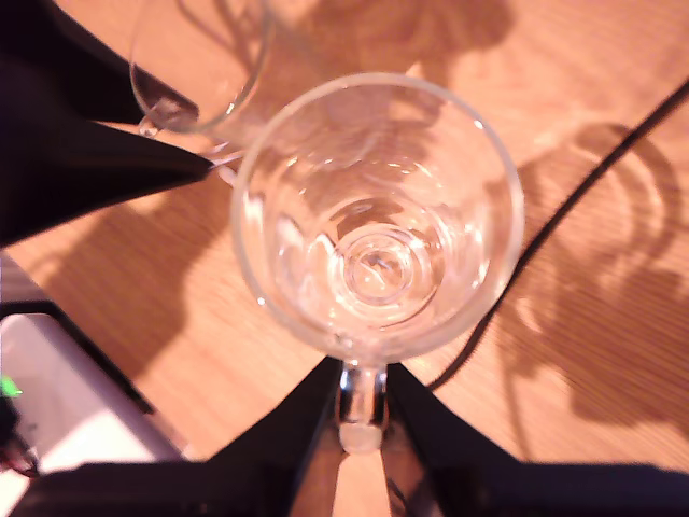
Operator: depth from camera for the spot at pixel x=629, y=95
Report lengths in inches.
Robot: Depth: 8.5 in.
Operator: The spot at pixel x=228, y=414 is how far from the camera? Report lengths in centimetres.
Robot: Around 29.8 cm.
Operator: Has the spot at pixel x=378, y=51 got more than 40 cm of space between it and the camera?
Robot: No
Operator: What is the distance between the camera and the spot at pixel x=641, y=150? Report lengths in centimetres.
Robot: The camera is 21.4 cm from the spot at pixel x=641, y=150.
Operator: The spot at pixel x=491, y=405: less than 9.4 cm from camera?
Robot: No
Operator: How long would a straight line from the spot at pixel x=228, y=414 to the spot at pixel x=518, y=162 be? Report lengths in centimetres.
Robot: It comes to 21.8 cm.
